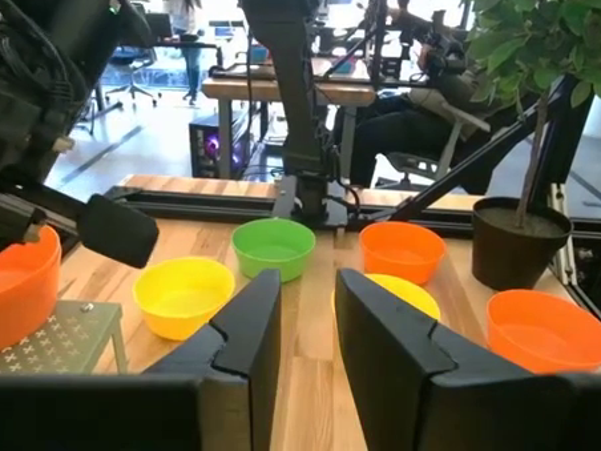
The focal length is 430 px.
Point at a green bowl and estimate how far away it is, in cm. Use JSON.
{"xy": [273, 240], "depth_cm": 66.6}
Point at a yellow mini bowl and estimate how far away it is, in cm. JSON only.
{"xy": [184, 286], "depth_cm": 56.1}
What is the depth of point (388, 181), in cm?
264.5
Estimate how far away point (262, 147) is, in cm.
337.6
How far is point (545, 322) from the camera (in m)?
0.505
